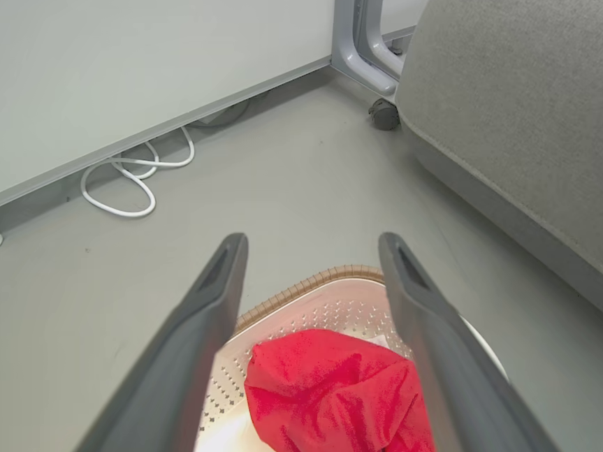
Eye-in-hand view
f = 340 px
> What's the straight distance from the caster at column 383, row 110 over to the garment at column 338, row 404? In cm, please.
About 53.8 centimetres apart.
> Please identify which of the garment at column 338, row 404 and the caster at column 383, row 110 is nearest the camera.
That's the garment.
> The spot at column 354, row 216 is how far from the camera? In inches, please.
The camera is 21.6 inches from the spot at column 354, row 216.
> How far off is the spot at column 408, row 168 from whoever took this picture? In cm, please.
Depth: 61.0 centimetres.
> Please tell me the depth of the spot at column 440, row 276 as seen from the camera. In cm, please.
About 48.5 centimetres.
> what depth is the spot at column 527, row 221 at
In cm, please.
The spot at column 527, row 221 sits about 40.2 centimetres away.
